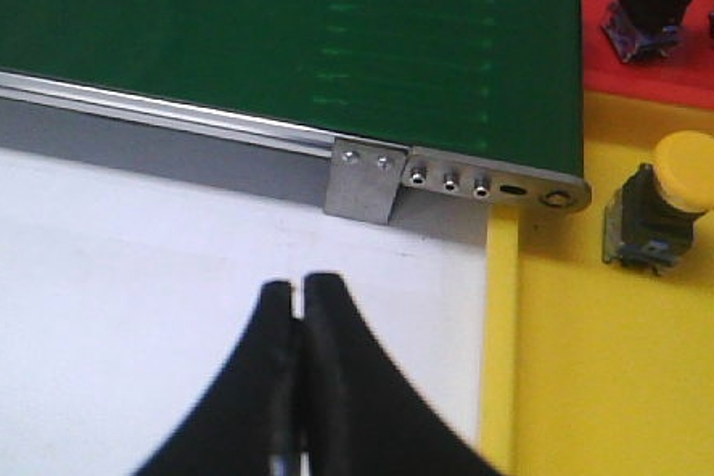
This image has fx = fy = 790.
**If a tool sweeps the yellow button at column 698, row 172 leftward in the camera image, does the yellow button at column 698, row 172 get closer to the green conveyor belt at column 341, row 20? Answer in JSON.**
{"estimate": "yes"}

**If this photo were mirrored horizontally, would the yellow button at column 698, row 172 appear to the left or right of the green conveyor belt at column 341, row 20? Answer in JSON.**
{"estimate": "left"}

**Cutting the print down the middle and keeping only the right piece, would you still have most of the yellow tray at column 648, row 399? Answer in JSON.**
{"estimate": "yes"}

